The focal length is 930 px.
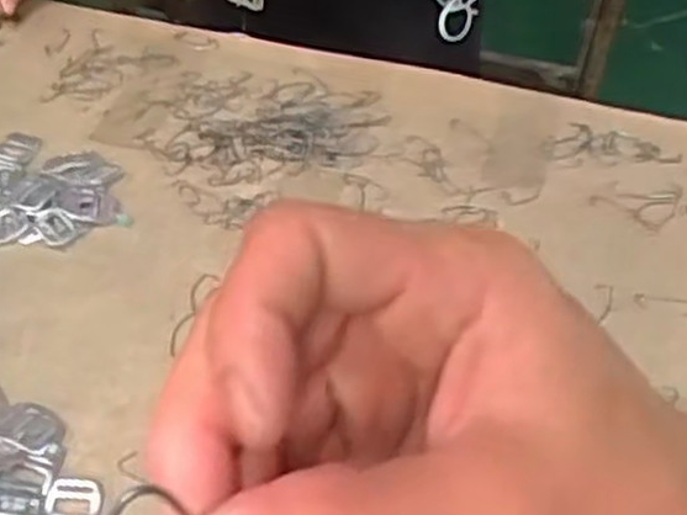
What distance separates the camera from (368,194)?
2.301 feet

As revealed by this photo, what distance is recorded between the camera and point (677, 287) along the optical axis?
654mm

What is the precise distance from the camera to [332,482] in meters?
0.156

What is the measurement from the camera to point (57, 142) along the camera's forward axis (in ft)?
2.332

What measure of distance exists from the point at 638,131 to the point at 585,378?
64.1 cm

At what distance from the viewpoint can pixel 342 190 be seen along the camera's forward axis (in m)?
0.706

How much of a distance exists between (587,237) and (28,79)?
0.461m

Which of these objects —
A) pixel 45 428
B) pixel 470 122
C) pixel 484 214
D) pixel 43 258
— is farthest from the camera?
pixel 470 122

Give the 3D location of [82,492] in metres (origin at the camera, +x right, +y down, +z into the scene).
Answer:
(-0.144, 0.129, 0.511)

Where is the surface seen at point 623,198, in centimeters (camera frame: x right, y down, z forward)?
(21.0, -4.5, 71.9)

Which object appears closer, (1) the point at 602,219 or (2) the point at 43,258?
(2) the point at 43,258

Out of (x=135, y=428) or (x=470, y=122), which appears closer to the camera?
(x=135, y=428)

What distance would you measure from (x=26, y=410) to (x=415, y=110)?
1.292 ft

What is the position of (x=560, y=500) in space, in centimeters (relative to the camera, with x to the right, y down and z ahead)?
(3.7, 4.1, 16.3)

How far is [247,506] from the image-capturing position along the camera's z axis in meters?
0.152

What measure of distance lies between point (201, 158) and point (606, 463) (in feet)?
1.876

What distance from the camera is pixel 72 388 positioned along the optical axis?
1.851 feet

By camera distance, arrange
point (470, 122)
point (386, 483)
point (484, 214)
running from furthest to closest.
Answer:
1. point (470, 122)
2. point (484, 214)
3. point (386, 483)

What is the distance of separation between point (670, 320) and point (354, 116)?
28.6 cm

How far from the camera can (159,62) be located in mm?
782

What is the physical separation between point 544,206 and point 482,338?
55.2 cm

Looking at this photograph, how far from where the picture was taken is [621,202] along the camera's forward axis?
0.715 m

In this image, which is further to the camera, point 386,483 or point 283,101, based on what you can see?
point 283,101
